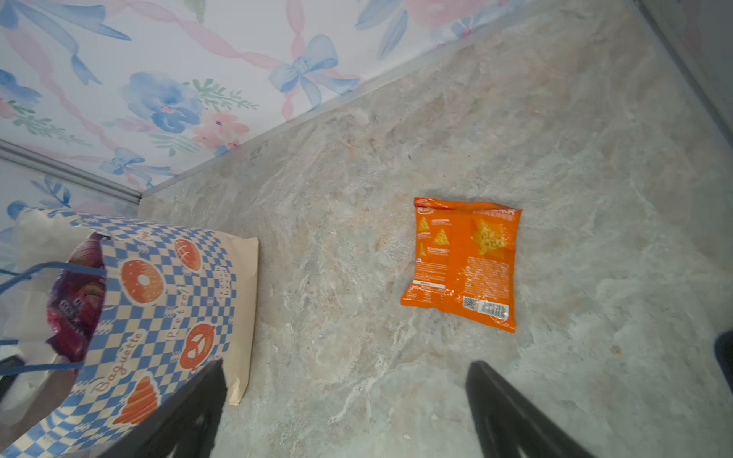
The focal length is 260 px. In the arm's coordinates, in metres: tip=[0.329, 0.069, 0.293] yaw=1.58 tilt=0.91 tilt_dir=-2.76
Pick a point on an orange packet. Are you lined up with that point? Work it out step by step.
Orange packet: at (467, 234)
Spot straight below the gripper: (436, 344)
Error right in the image ≈ 0.055 m
Error up in the image ≈ 0.118 m
Image right, in the arm's axes = (cos(yaw), sin(yaw)) = (cos(1.58), sin(1.58)) = (-0.009, 1.000)
Image up, in the arm's axes = (-sin(yaw), cos(yaw)) = (-1.000, -0.009)
Move = error right * image right + error up * image up = 0.055 * (-0.009, 1.000) + 0.118 * (-1.000, -0.009) = (-0.118, 0.054) m
Goal = tip + move = (0.329, 0.069) + (-0.118, 0.054) = (0.211, 0.123) m
Distance to move = sqrt((-0.118)^2 + 0.054^2) = 0.130 m
Lined up (within 0.02 m)? 0.130 >= 0.02, so no
